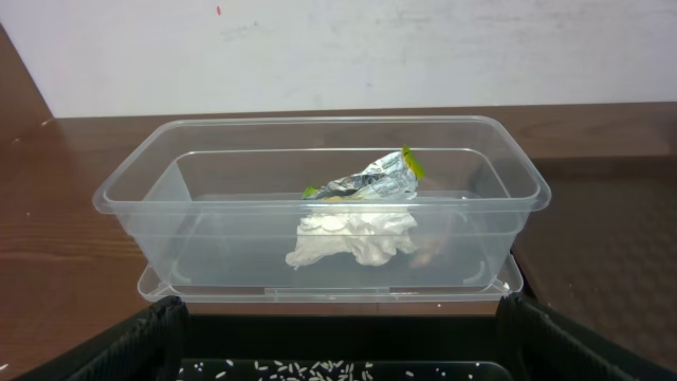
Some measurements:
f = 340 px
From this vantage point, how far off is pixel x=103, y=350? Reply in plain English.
Seen from the camera, pixel x=103, y=350 lies at a depth of 6.4cm.
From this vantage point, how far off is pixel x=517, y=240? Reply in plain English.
Seen from the camera, pixel x=517, y=240 lies at a depth of 33.1cm.
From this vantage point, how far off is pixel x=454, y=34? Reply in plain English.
Seen from the camera, pixel x=454, y=34 lies at a depth of 53.4cm.
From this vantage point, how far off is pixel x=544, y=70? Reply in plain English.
Seen from the camera, pixel x=544, y=70 lies at a depth of 56.2cm.
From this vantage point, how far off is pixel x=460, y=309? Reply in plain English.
Seen from the camera, pixel x=460, y=309 lies at a depth of 27.3cm.
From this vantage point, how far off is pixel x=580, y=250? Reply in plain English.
Seen from the camera, pixel x=580, y=250 lies at a depth of 31.8cm.
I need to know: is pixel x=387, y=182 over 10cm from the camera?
yes
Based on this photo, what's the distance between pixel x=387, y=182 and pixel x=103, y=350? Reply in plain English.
The distance separating pixel x=387, y=182 and pixel x=103, y=350 is roughly 26.5cm.
